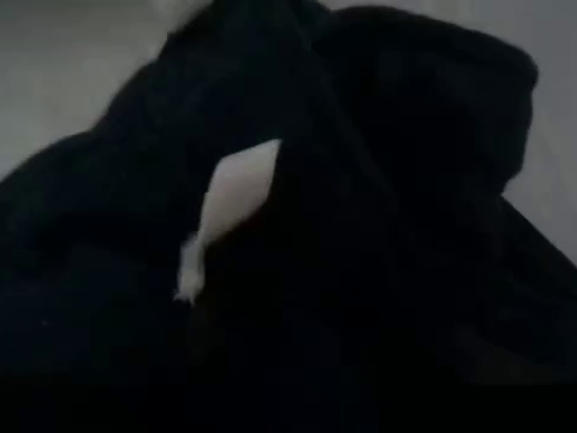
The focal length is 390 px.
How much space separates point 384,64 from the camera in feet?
0.358

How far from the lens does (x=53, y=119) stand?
131 millimetres

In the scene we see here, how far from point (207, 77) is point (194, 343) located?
0.264 feet

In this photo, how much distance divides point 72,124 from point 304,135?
0.275 feet

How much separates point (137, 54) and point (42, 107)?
4.0cm

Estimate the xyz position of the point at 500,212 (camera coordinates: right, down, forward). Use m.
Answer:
(0.055, -0.001, 0.104)

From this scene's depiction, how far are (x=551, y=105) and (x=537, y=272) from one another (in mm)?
42

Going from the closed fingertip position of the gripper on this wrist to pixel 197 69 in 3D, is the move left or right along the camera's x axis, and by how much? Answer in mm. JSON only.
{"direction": "left", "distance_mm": 31}

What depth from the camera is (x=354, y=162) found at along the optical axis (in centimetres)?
10.1

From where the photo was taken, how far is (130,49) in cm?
12.8

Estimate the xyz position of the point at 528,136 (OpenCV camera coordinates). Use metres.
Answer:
(0.061, -0.020, 0.103)

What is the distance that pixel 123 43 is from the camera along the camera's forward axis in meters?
0.129

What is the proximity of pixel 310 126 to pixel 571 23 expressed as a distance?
0.070 m

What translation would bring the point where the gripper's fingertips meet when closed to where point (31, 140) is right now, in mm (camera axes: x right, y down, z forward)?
(-95, -46, 22)

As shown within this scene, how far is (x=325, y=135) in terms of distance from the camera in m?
0.103

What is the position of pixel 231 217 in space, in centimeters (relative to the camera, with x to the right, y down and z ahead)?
(-1.4, 0.0, 9.2)

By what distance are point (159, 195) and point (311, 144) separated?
4.2 centimetres

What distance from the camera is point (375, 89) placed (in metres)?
0.109

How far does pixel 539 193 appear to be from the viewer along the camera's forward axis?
10.1 centimetres

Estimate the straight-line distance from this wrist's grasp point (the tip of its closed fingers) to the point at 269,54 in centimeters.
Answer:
6.7

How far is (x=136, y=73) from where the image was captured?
127 mm
